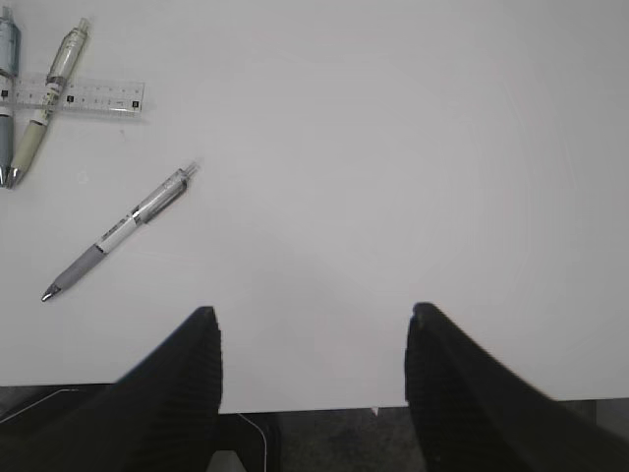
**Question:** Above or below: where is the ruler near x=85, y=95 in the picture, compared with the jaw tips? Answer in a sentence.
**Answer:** The ruler near x=85, y=95 appears above the jaw tips in the picture.

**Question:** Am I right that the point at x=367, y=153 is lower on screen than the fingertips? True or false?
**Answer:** False.

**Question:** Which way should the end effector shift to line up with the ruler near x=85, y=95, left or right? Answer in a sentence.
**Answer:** Measured against the claw, the ruler near x=85, y=95 lies left.

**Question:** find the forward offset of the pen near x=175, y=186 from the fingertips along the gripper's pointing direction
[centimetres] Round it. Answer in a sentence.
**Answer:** The fingertips would draw level with the pen near x=175, y=186 after a forward move of 26 centimetres.

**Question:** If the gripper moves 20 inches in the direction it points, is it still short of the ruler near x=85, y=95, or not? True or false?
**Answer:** False

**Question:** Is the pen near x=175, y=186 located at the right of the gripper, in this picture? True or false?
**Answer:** False

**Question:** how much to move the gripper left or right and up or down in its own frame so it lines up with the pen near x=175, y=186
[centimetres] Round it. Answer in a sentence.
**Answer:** In the gripper's own frame, pointing the fingers straight at the pen near x=175, y=186 calls for a shift of 10 centimetres to the left and 6 centimetres down.

